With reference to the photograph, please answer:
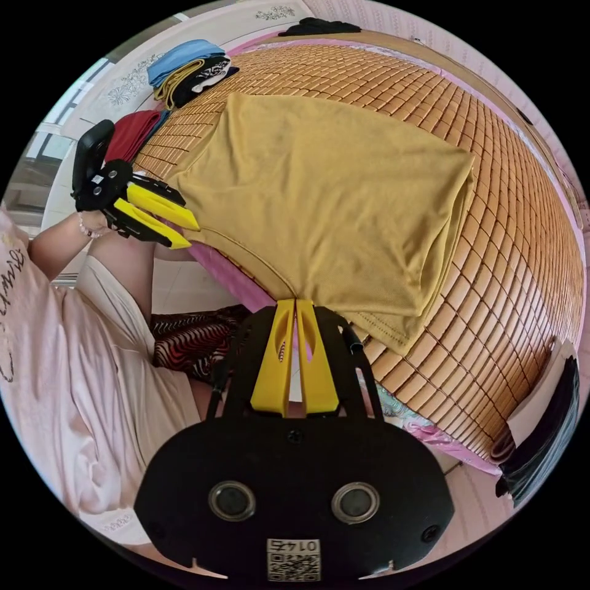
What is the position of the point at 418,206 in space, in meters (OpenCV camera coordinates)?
(0.140, -0.106, 0.149)

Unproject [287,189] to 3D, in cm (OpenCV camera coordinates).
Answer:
(-0.9, -14.0, 19.3)

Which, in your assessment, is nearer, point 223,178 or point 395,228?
point 395,228

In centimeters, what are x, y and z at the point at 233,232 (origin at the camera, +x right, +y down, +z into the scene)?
(-8.3, -9.1, 21.4)

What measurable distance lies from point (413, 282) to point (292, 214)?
15.8cm

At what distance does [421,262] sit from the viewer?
156 mm

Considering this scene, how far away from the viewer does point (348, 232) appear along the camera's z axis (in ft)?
0.581

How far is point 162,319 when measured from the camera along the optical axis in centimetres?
38.3

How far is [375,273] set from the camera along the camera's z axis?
17.0 centimetres

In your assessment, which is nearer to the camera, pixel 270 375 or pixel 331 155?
pixel 270 375

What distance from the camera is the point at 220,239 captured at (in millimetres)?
220

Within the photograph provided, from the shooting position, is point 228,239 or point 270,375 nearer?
point 270,375

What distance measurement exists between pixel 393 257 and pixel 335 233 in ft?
0.222

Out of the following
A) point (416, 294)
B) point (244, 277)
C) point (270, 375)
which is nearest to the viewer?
point (270, 375)

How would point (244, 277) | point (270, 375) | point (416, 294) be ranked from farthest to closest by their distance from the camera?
point (244, 277) > point (416, 294) > point (270, 375)

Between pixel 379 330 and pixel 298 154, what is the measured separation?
24.6 cm

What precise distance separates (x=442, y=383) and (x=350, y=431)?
213 mm

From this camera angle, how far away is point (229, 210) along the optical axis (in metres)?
0.216

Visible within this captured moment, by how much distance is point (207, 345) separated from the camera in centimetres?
36.0

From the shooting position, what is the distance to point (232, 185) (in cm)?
21.4

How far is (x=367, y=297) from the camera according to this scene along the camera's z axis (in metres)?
0.173

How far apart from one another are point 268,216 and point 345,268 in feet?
0.373

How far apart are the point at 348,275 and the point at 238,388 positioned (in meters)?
0.155
